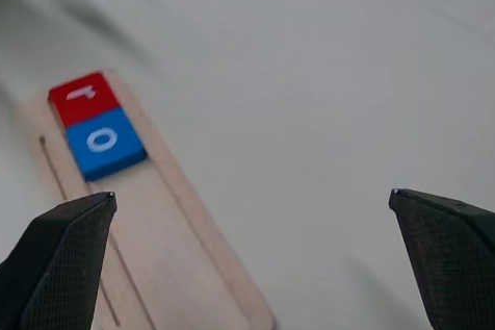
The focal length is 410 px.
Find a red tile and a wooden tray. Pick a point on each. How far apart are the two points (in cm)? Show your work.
Red tile: at (80, 99), depth ≈ 21.7 cm
Wooden tray: at (182, 309), depth ≈ 15.8 cm
Difference in the image plane ≈ 10.8 cm
Depth difference = 21.7 - 15.8 = 5.9 cm
Straight-line distance = √(difference in the image plane² + depth difference²) = √(10.8² + 5.9²) = 12.3 cm
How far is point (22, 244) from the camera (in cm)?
7.0
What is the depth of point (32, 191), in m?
0.194
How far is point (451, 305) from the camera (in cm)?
7.8
